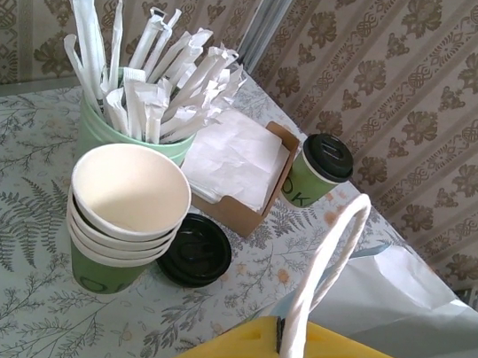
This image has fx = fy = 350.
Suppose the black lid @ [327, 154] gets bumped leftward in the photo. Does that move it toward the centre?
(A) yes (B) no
(A)
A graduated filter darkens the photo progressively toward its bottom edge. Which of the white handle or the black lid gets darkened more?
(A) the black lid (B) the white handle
(B)
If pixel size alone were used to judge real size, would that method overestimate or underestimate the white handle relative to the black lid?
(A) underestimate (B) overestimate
(B)
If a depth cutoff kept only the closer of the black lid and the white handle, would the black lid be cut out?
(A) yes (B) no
(A)
